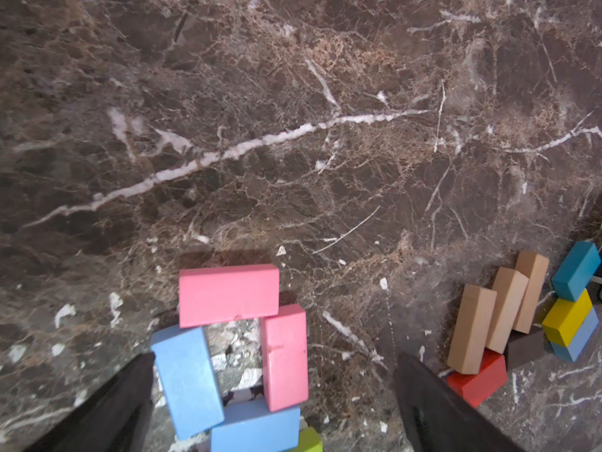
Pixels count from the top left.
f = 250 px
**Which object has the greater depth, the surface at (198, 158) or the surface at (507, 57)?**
the surface at (507, 57)

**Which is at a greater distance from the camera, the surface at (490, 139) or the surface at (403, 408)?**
the surface at (490, 139)

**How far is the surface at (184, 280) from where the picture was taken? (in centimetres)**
around 13.5 cm

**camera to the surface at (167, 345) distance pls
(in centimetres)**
around 13.5 cm

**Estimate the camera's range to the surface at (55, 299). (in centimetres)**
around 12.1 cm

